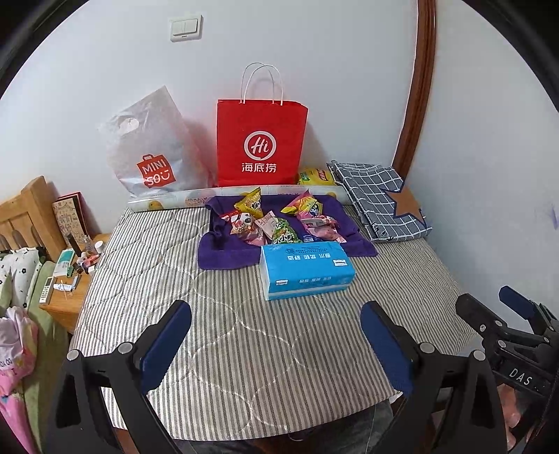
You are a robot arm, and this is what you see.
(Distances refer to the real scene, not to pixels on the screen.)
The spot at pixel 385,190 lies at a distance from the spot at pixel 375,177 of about six centimetres.
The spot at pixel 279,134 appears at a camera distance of fifty-one centimetres.
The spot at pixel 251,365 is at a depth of twenty-seven centimetres.
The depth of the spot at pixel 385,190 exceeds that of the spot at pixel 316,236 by seventeen centimetres.
